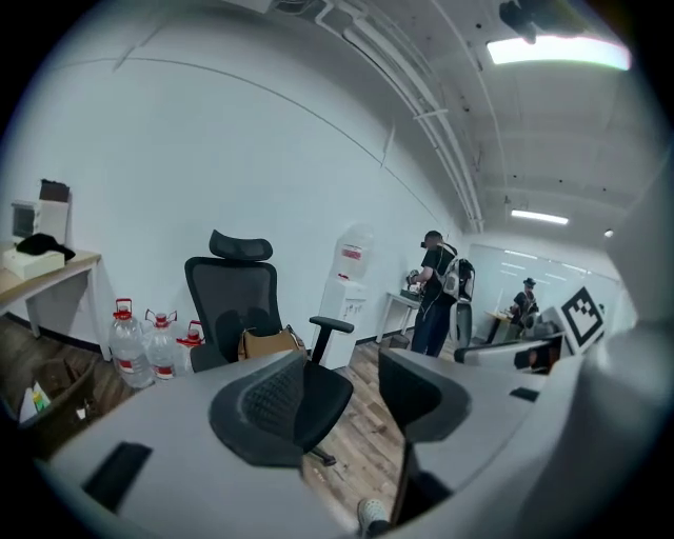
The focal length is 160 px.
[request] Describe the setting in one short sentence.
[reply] It is an office-like room with white walls and a wood-look floor.
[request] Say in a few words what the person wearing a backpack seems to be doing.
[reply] Standing and working at a small table.
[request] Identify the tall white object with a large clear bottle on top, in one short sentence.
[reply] It is a water dispenser.
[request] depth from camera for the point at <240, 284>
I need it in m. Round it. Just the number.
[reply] 0.8
